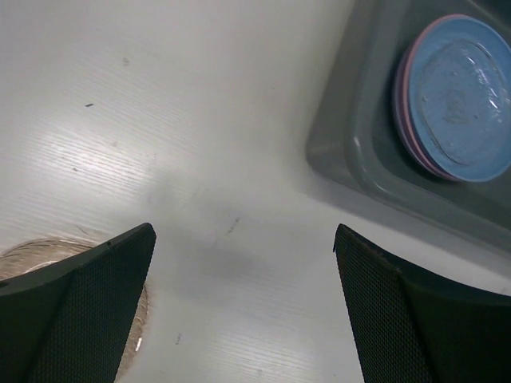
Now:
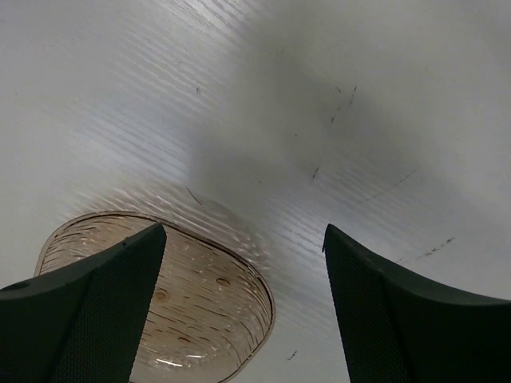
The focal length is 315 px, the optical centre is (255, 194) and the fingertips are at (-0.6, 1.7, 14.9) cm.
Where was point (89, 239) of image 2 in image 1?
[17, 264]
